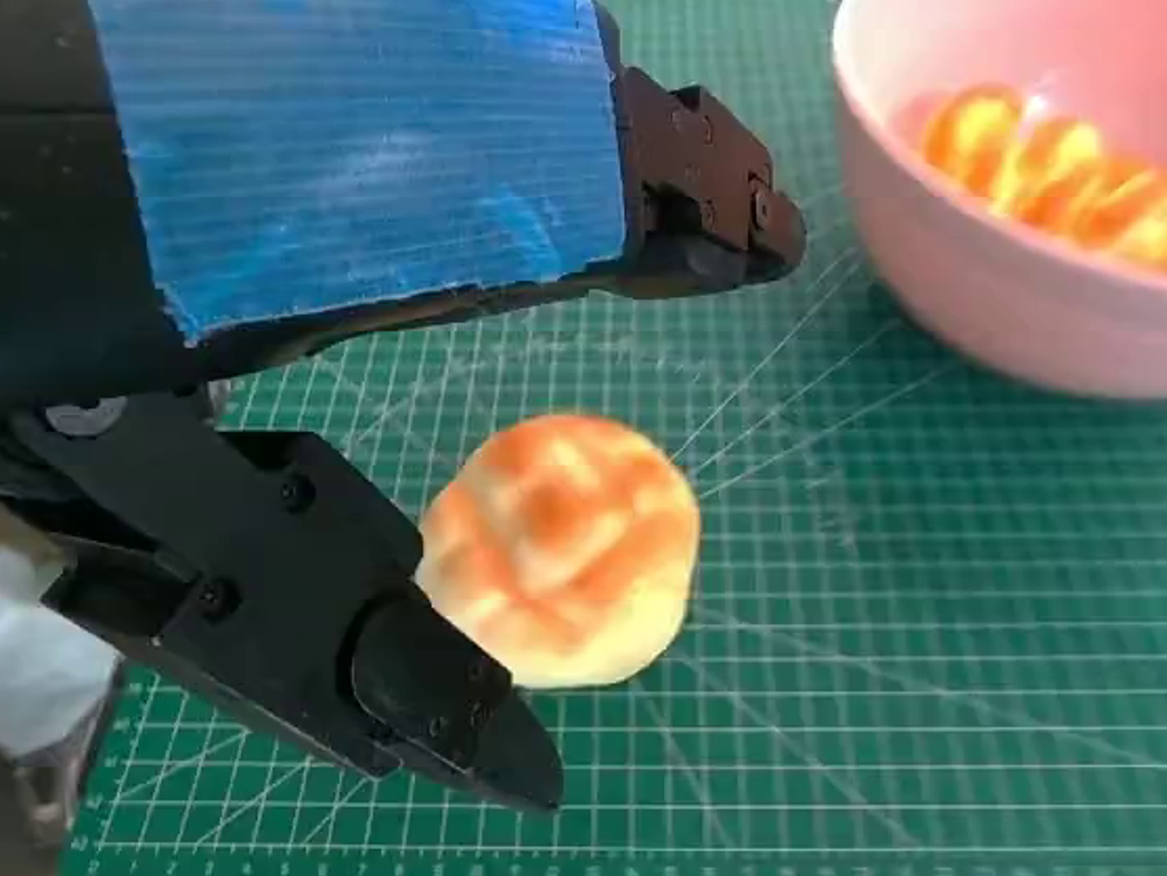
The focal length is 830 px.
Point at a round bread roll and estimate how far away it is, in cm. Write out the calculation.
Location: (560, 548)
Opposite edges: (471, 457), (670, 643)
Size in the image = sqrt((670 - 471)^2 + (643 - 457)^2) = 272 px
Real size: about 7.3 cm
Distance from the camera = focal length * real size / size in the image = 830 * 7.3 / 272 = 22.3 cm
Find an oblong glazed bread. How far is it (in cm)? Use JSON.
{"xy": [1073, 172], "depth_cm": 27.9}
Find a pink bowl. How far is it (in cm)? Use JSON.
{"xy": [1136, 294], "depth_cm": 19.4}
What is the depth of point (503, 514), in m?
0.213
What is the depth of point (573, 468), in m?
0.219
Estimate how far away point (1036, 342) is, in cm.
23.1
